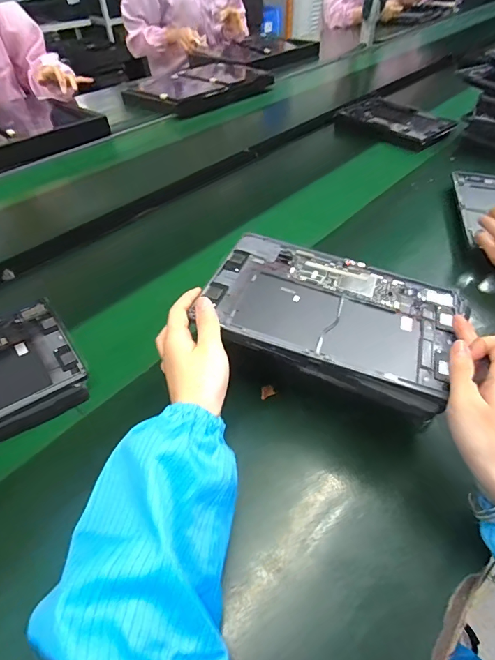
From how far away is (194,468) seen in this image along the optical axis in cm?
26.3

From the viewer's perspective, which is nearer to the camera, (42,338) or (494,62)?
(42,338)

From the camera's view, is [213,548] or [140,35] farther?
[140,35]

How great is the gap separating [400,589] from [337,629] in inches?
2.45

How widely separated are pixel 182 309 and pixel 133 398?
15.2 cm

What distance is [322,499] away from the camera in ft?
1.19

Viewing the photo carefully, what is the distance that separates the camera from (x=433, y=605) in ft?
0.99

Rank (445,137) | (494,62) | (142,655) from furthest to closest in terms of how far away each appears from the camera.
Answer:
(445,137) > (494,62) > (142,655)

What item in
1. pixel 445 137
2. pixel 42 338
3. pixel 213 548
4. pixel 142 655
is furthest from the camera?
pixel 445 137

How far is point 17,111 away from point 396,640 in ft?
4.95

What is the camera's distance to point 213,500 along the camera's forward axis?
0.27 meters

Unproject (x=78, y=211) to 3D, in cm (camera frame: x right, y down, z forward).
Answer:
(-59.9, -41.7, 143.0)

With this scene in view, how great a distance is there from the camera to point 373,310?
15.92 inches

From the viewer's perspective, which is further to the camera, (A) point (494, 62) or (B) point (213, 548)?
(A) point (494, 62)

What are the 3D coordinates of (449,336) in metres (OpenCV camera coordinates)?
(0.205, 0.008, 0.388)

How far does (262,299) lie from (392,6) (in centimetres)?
241.5

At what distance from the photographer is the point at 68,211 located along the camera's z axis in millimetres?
1416

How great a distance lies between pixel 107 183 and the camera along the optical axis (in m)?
1.41

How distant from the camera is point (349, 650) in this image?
0.28 meters

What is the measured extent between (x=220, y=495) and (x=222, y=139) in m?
1.48

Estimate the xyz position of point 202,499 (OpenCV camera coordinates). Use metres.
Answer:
(-0.032, 0.120, 0.265)

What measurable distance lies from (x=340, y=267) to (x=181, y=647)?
377 mm

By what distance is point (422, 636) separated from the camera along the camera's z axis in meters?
0.29
